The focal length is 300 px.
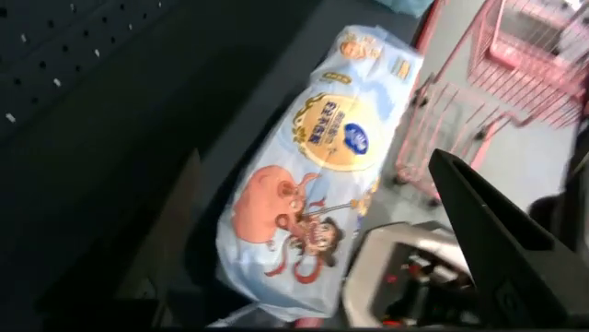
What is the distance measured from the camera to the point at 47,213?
264mm

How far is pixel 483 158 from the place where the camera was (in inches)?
54.66

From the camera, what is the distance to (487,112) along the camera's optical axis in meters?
1.51

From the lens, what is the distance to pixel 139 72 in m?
0.34

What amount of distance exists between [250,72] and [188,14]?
0.13 metres

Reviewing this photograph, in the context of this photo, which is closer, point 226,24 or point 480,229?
point 480,229

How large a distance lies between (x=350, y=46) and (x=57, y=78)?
28.6 cm

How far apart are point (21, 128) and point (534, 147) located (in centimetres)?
185.2

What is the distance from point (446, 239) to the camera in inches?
40.62

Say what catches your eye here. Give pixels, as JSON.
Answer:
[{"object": "pink cart", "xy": [515, 75]}]

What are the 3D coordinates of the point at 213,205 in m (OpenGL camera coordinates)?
(-0.073, -0.031, -0.275)

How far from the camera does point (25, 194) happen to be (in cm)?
26.9

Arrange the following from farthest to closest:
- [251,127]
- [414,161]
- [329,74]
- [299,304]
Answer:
[414,161]
[251,127]
[329,74]
[299,304]

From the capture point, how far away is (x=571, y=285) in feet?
0.23

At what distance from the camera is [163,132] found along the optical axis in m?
0.31

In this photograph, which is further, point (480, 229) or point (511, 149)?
point (511, 149)

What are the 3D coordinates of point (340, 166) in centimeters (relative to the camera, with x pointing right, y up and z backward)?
(2.8, 0.3, -18.1)

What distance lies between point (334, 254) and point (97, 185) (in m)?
0.24
